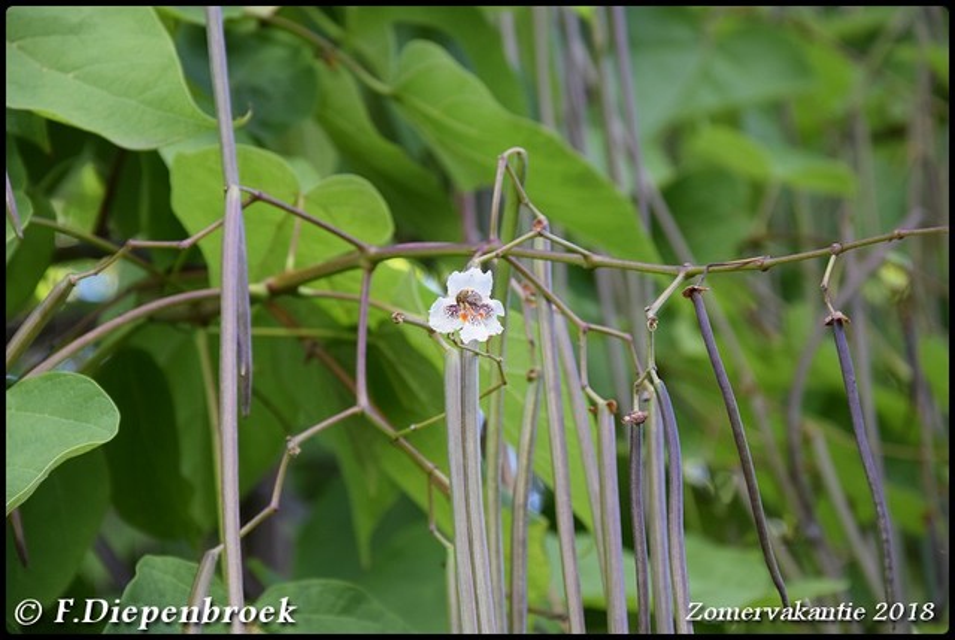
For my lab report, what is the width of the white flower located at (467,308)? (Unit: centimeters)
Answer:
3.2cm
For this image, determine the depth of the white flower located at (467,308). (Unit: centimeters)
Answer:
80.3cm
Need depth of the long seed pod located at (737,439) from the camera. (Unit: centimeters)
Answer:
76.5cm
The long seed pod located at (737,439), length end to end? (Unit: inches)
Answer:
5.6in
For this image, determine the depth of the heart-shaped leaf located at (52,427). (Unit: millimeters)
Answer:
889mm
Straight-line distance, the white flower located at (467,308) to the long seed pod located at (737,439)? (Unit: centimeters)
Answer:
13.4cm
